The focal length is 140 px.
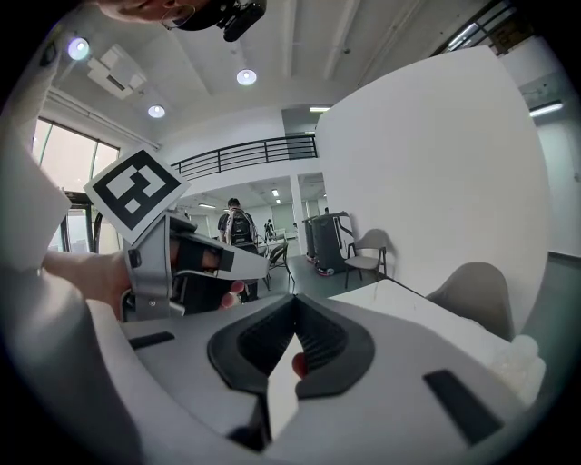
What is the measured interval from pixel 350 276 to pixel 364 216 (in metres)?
1.020

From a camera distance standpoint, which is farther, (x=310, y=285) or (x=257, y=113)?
(x=257, y=113)

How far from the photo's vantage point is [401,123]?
98.3 centimetres

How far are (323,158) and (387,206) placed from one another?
2486 mm

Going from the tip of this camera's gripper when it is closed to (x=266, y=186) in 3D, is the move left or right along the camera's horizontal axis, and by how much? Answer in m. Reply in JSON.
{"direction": "left", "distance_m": 0.916}

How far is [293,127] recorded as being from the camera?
17.270 feet

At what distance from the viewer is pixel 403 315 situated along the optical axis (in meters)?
0.334

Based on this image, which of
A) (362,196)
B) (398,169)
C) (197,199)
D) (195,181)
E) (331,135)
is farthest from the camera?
(197,199)

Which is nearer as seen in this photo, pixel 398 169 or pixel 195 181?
pixel 398 169

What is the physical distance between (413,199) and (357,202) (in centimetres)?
115.2

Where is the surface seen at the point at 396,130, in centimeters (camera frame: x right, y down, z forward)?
(110.0, -106.5, 108.1)

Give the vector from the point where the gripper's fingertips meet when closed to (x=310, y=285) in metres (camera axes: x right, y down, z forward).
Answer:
(0.269, 0.855, 2.013)

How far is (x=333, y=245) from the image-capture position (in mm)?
2311

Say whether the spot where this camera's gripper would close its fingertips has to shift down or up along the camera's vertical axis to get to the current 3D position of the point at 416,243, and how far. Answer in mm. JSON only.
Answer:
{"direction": "down", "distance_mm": 101}

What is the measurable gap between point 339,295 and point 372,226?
172.5 cm

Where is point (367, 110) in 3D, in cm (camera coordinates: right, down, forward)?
(99.7, -161.8, 138.7)

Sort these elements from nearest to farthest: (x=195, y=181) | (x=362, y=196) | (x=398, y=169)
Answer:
(x=398, y=169)
(x=362, y=196)
(x=195, y=181)

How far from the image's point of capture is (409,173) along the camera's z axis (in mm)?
1098

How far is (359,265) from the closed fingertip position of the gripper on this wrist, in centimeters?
168.4

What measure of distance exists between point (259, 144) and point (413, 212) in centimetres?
422.1

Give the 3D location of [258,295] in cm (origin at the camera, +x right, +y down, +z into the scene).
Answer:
(-56.4, 105.4, 203.0)

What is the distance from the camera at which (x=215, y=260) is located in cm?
11.1

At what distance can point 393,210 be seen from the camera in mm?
1454

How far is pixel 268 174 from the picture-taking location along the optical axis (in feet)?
12.257

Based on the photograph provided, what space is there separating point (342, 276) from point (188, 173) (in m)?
5.223

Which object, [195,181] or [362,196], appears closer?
[362,196]

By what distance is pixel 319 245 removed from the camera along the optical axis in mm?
2423
